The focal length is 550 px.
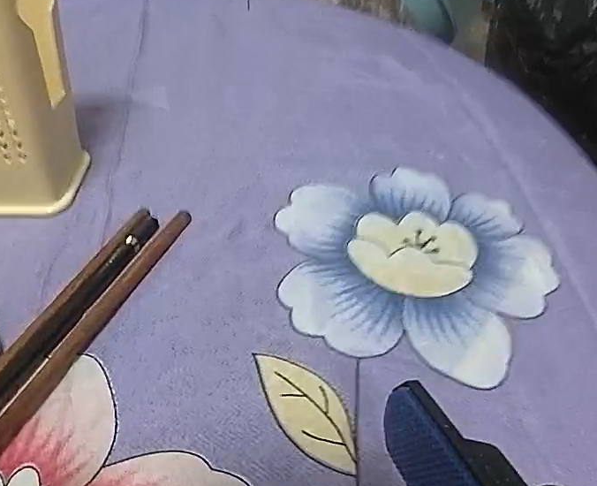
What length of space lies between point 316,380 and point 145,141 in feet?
0.646

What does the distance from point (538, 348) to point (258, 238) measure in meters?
0.142

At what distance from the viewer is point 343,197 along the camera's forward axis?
28.9cm

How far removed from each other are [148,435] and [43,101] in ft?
0.552

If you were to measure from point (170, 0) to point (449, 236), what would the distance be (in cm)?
41.9

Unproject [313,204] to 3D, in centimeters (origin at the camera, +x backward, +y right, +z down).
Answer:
(-28.4, 0.8, -2.0)

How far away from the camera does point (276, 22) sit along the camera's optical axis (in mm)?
483

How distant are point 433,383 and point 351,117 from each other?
202 mm

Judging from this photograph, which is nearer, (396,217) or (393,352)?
(393,352)

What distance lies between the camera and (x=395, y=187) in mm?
296

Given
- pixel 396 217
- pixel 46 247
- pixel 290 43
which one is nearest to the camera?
pixel 46 247

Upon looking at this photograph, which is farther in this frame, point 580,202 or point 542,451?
point 580,202

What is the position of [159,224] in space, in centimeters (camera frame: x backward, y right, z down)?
(-26.9, -7.0, -0.9)

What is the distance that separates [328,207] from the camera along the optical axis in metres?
0.283

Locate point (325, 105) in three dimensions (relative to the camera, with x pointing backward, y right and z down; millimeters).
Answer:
(-363, 20, -92)

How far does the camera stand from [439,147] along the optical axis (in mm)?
329

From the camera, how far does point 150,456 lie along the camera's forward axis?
17.6cm

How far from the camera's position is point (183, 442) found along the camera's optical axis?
7.13 inches

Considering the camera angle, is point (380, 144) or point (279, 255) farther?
point (380, 144)

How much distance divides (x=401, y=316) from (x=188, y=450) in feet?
0.343

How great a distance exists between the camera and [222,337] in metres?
0.218

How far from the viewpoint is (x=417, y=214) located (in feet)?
0.921

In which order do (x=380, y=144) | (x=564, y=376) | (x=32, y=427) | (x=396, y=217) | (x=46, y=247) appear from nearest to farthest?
(x=32, y=427)
(x=564, y=376)
(x=46, y=247)
(x=396, y=217)
(x=380, y=144)
